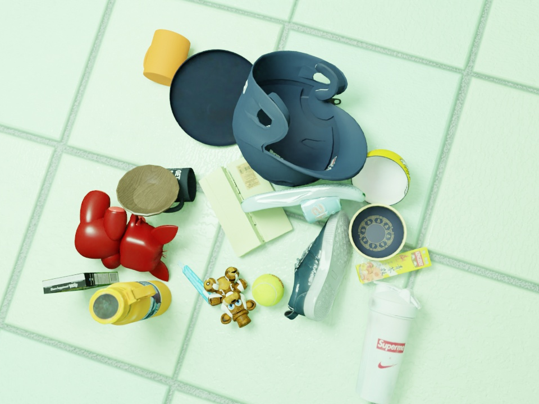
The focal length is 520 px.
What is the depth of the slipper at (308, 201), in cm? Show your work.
Opposite edges: (242, 210), (365, 195)
Actual size across the view: about 24.4 cm
Size in pixels = sqrt((365 - 242)^2 + (210 - 195)^2) = 124 px
Distance from the camera = focal length * actual size / size in pixels = 520 * 24.4 / 124 = 102.3 cm
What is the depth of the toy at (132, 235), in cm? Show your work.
Opposite edges: (75, 233), (169, 277)
Actual size across the view: about 20.9 cm
Size in pixels = sqrt((169 - 75)^2 + (277 - 233)^2) = 104 px
Distance from the camera = focal length * actual size / size in pixels = 520 * 20.9 / 104 = 104.5 cm
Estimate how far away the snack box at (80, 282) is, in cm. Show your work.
Opposite edges: (42, 287), (118, 276)
Actual size across the view: about 15.0 cm
Size in pixels = sqrt((118 - 42)^2 + (287 - 276)^2) = 77 px
Distance from the camera = focal length * actual size / size in pixels = 520 * 15.0 / 77 = 101.3 cm
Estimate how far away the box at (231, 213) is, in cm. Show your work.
Opposite edges: (219, 167), (260, 245)
Actual size across the view: about 18.4 cm
Size in pixels = sqrt((260 - 219)^2 + (245 - 167)^2) = 88 px
Distance from the camera = focal length * actual size / size in pixels = 520 * 18.4 / 88 = 108.7 cm
